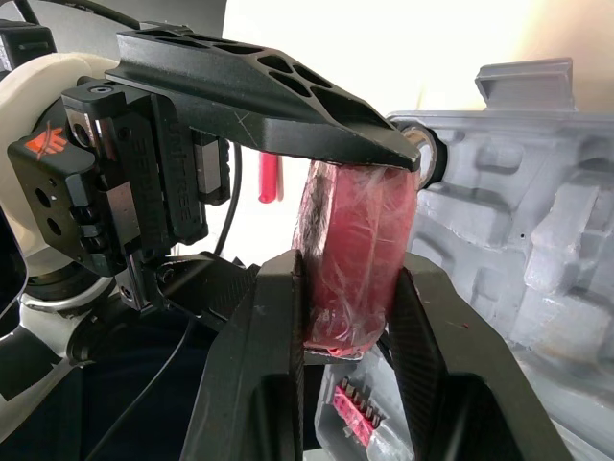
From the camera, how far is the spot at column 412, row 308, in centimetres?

Depth: 7.0 cm.

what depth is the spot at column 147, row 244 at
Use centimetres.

Approximately 12.1 cm.

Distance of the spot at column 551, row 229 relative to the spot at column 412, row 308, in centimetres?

Approximately 12.3 cm.

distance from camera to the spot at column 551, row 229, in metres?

Somewhere near 0.159 m.

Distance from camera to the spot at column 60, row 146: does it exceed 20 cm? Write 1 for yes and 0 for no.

0

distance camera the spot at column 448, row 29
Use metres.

The spot at column 448, row 29 sits about 0.220 m away.

